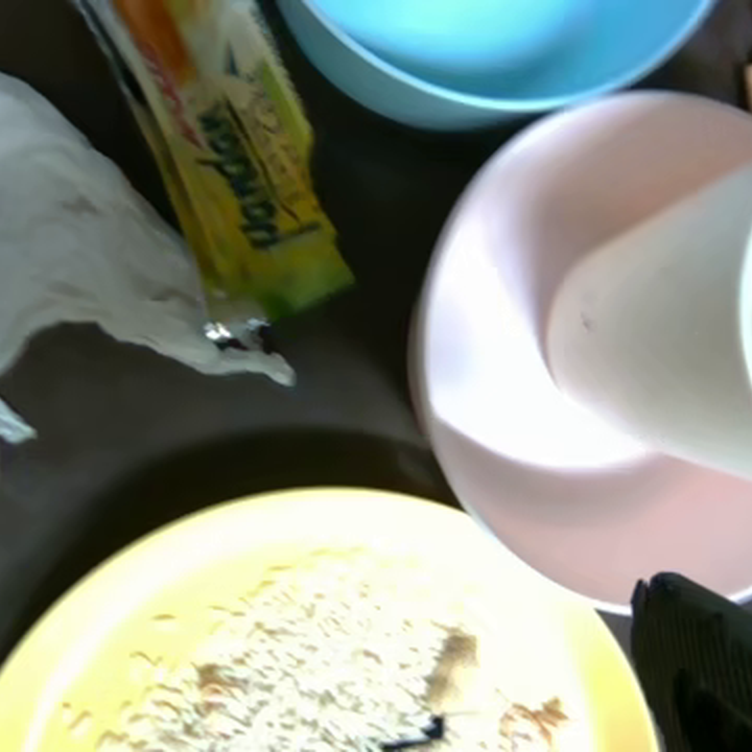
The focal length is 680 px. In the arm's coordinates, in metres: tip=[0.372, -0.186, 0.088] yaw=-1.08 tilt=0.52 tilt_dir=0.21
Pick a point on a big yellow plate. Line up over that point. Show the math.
Big yellow plate: pixel (67, 682)
Spot straight below the gripper: (250, 522)
Gap right in the image ≈ -0.046 m
Gap up in the image ≈ -0.042 m
Image right, in the arm's axes = (cos(yaw), sin(yaw)) = (cos(-1.08), sin(-1.08)) = (0.471, -0.882)
Image up, in the arm's axes = (-sin(yaw), cos(yaw)) = (0.882, 0.471)
Move = gap right × image right + gap up × image up = -0.046 × (0.471, -0.882) + (-0.042) × (0.882, 0.471) = (-0.059, 0.021) m
Target = tip + move = (0.372, -0.186) + (-0.059, 0.021) = (0.313, -0.165) m
Distance to move = √((-0.059)² + 0.021²) = 0.063 m
Lined up before moving (within 0.02 m)? 0.063 ≥ 0.02, so no
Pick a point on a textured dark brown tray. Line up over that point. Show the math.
Textured dark brown tray: pixel (163, 441)
Spot straight below the gripper: (250, 522)
Gap right in the image ≈ -0.022 m
Gap up in the image ≈ 0.020 m
Image right, in the arm's axes = (cos(yaw), sin(yaw)) = (cos(-1.08), sin(-1.08)) = (0.471, -0.882)
Image up, in the arm's axes = (-sin(yaw), cos(yaw)) = (0.882, 0.471)
Move = gap right × image right + gap up × image up = -0.022 × (0.471, -0.882) + 0.020 × (0.882, 0.471) = (0.007, 0.029) m
Target = tip + move = (0.372, -0.186) + (0.007, 0.029) = (0.379, -0.157) m
Distance to move = √(0.007² + 0.029²) = 0.030 m
Lined up before moving (within 0.02 m)? 0.030 ≥ 0.02, so no
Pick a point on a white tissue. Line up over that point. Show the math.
White tissue: pixel (1, 237)
Spot straight below the gripper: (250, 522)
Gap right in the image ≈ -0.059 m
Gap up in the image ≈ 0.068 m
Image right, in the arm's axes = (cos(yaw), sin(yaw)) = (cos(-1.08), sin(-1.08)) = (0.471, -0.882)
Image up, in the arm's axes = (-sin(yaw), cos(yaw)) = (0.882, 0.471)
Move = gap right × image right + gap up × image up = -0.059 × (0.471, -0.882) + 0.068 × (0.882, 0.471) = (0.032, 0.084) m
Target = tip + move = (0.372, -0.186) + (0.032, 0.084) = (0.404, -0.102) m
Distance to move = √(0.032² + 0.084²) = 0.090 m
Lined up before moving (within 0.02 m)? 0.090 ≥ 0.02, so no
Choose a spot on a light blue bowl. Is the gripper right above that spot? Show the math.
Light blue bowl: pixel (633, 32)
Spot straight below the gripper: (250, 522)
Gap right in the image ≈ 0.094 m
Gap up in the image ≈ 0.125 m
Image right, in the arm's axes = (cos(yaw), sin(yaw)) = (cos(-1.08), sin(-1.08)) = (0.471, -0.882)
Image up, in the arm's axes = (-sin(yaw), cos(yaw)) = (0.882, 0.471)
Move = gap right × image right + gap up × image up = 0.094 × (0.471, -0.882) + 0.125 × (0.882, 0.471) = (0.155, -0.024) m
Target = tip + move = (0.372, -0.186) + (0.155, -0.024) = (0.527, -0.210) m
Distance to move = √(0.155² + (-0.024)²) = 0.157 m
Lined up (within 0.02 m)? 0.157 ≥ 0.02, so no
